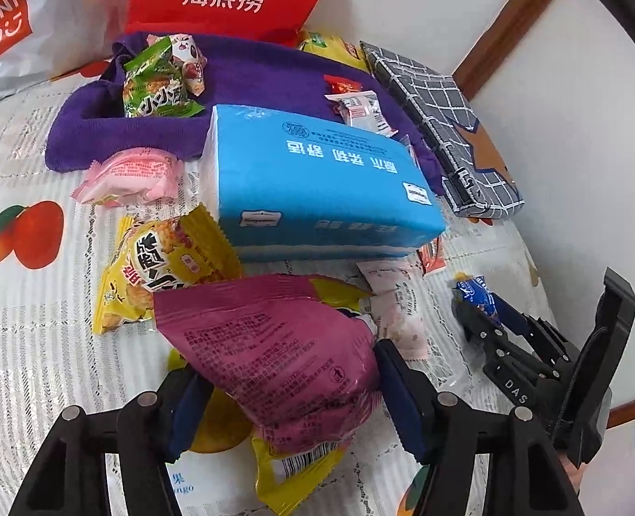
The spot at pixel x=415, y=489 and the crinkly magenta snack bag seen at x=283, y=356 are 155 millimetres apart.
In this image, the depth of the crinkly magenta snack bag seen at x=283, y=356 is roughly 87 millimetres.
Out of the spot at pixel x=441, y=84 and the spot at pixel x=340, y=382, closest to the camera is the spot at pixel x=340, y=382.
